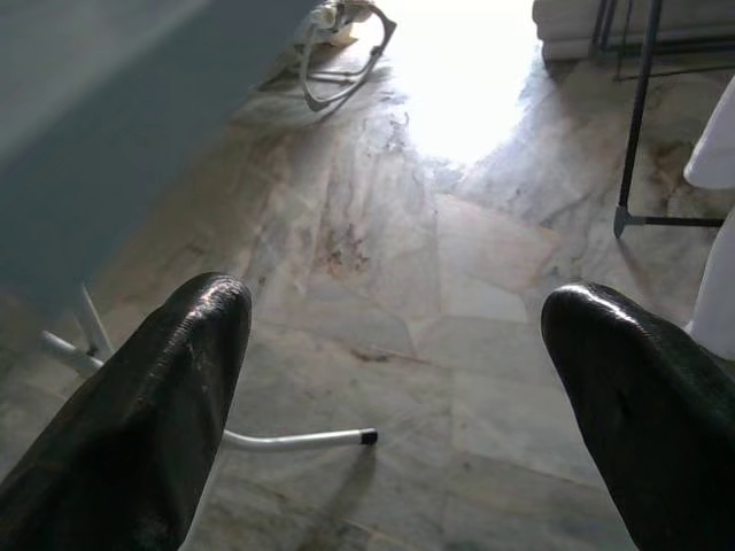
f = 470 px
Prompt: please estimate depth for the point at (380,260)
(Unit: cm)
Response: 108.5

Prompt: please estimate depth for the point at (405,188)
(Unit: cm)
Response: 124.4

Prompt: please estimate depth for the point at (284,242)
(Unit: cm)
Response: 119.1

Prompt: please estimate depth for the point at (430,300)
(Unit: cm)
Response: 98.2

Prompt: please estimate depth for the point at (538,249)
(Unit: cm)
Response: 101.4

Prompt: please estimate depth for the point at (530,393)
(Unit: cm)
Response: 82.0

